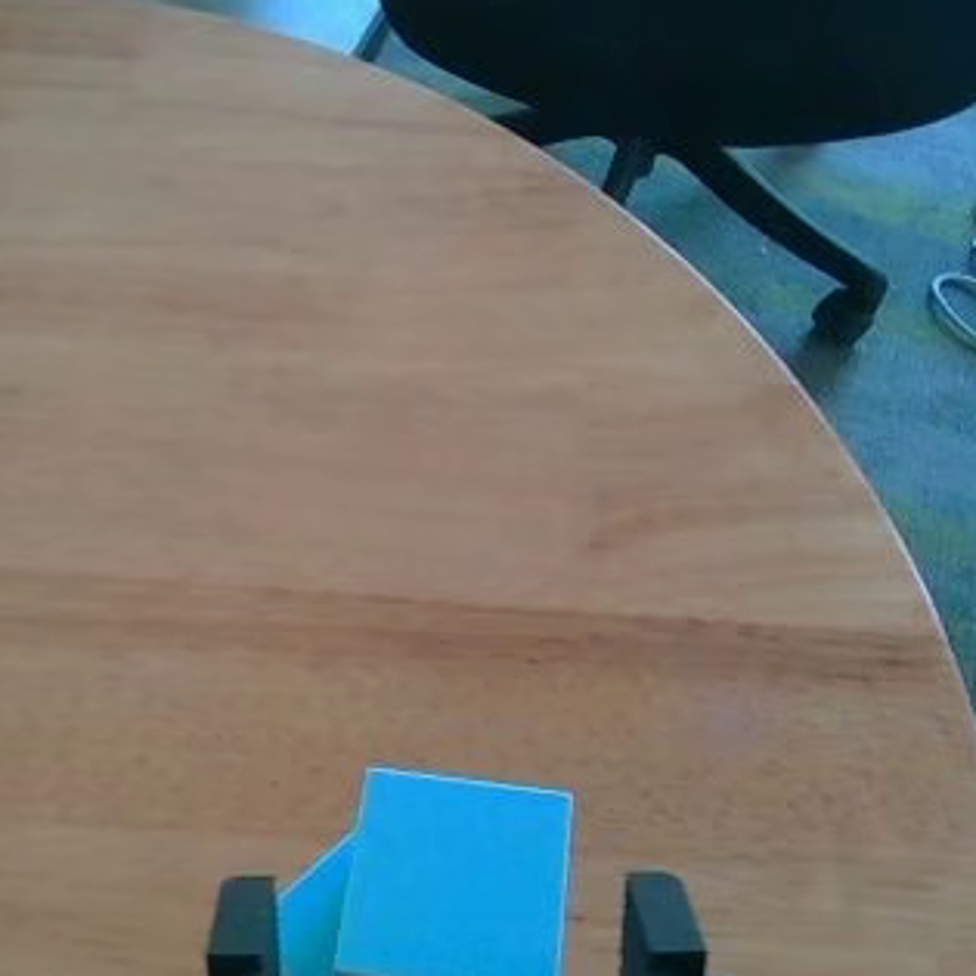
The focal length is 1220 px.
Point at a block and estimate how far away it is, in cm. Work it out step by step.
Location: (447, 940)
Edge pixels: (348, 893), (561, 919)
Size in pixels = √((561 − 348)² + (919 − 893)²) = 215 px
Physical size ≈ 2.9 cm
Depth = focal length × physical size ÷ size in pixels = 1220 × 2.9 ÷ 215 = 16.5 cm
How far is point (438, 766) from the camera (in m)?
0.272
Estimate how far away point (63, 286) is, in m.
0.347
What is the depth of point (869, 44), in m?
0.950
